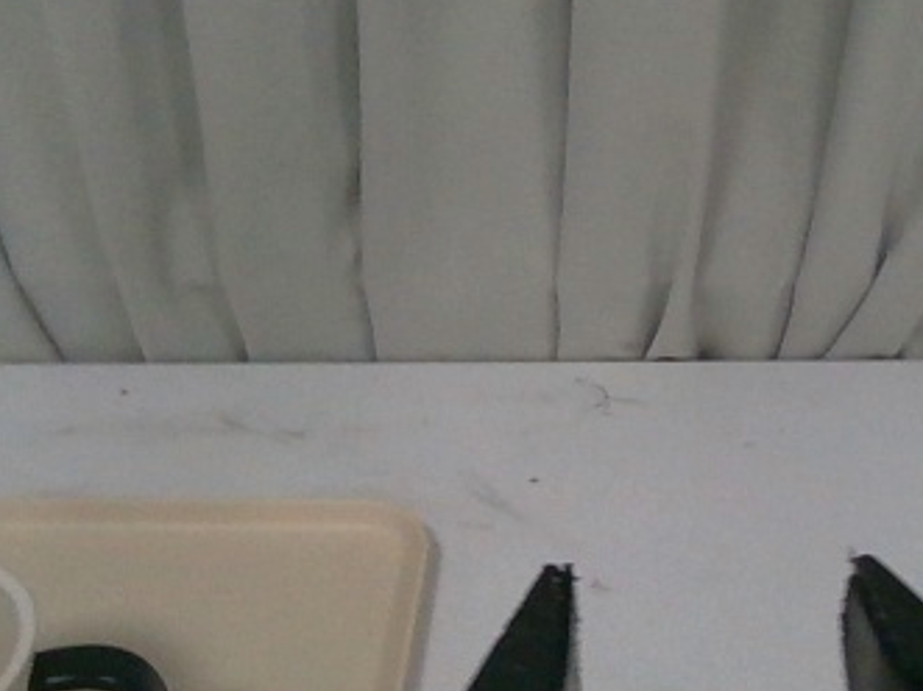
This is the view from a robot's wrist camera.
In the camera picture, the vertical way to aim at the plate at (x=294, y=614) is down.
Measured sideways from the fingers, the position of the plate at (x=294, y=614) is 121 millimetres left.
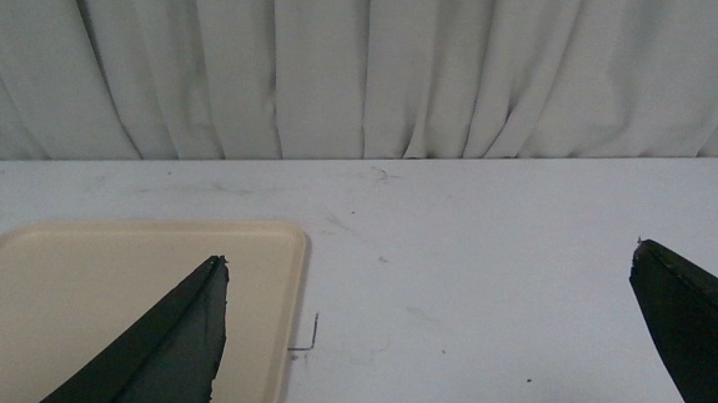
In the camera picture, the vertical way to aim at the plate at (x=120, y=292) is down.
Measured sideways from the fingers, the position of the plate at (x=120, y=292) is 227 millimetres left.
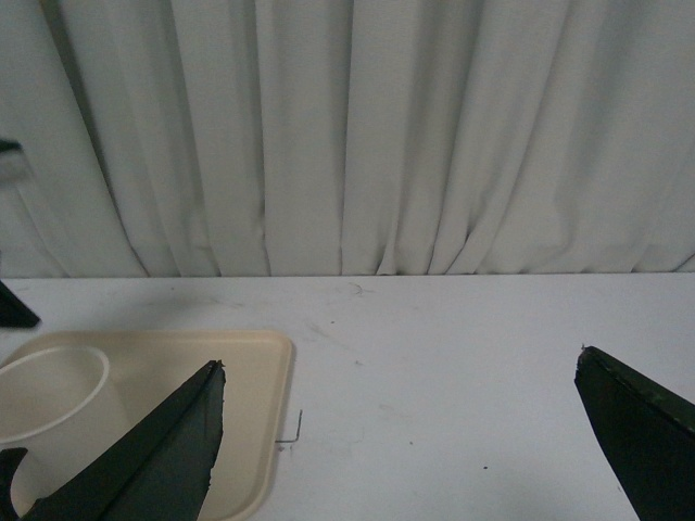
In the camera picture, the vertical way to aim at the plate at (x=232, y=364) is down.
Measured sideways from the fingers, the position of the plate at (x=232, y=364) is 133 millimetres left.
